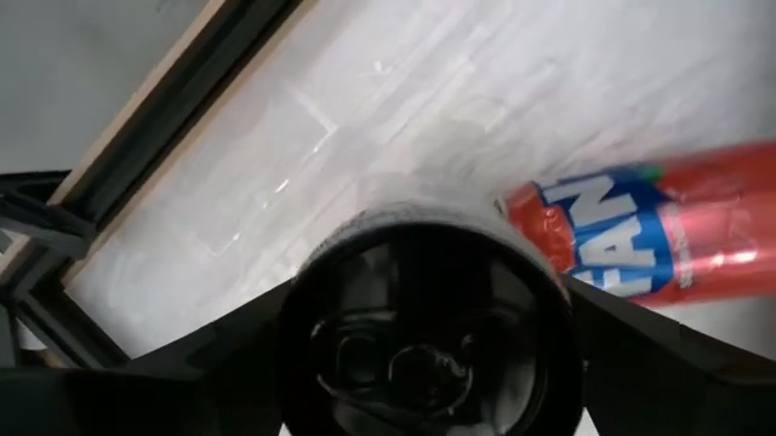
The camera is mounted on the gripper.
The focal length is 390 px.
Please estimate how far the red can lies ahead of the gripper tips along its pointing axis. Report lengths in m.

0.042

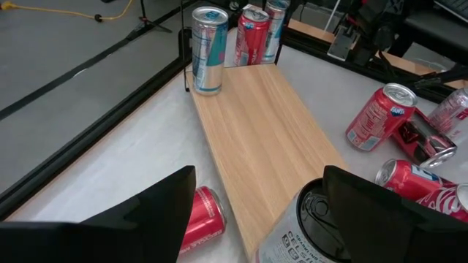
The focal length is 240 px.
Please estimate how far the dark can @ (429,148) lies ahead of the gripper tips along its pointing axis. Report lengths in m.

0.279

